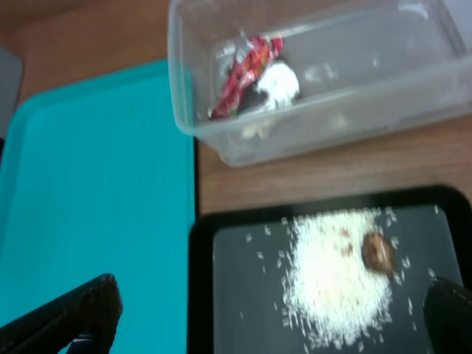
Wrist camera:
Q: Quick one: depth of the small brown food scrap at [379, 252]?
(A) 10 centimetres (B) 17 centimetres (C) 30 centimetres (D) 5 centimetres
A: C
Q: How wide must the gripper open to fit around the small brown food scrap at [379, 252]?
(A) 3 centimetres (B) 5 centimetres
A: A
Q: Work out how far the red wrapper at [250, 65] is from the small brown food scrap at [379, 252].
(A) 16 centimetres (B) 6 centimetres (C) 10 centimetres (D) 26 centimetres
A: D
